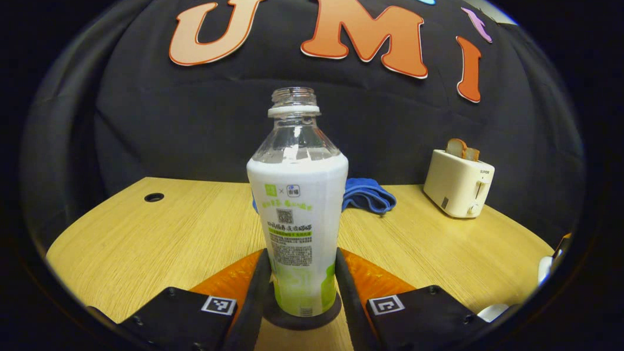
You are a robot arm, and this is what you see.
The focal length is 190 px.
For this image, is the camera closer to the spot at pixel x=377, y=111 or not, when compared with the spot at pixel x=290, y=218?
Answer: No.
If you measured straight from the spot at pixel x=360, y=203 to the spot at pixel x=283, y=254 with a ruler, what would you get?
Answer: 339mm.
What is the depth value of the spot at pixel x=360, y=203?
Answer: 418mm.
I'd like to know which is nearer the camera: the spot at pixel x=283, y=254 or the spot at pixel x=391, y=232.
Answer: The spot at pixel x=283, y=254.
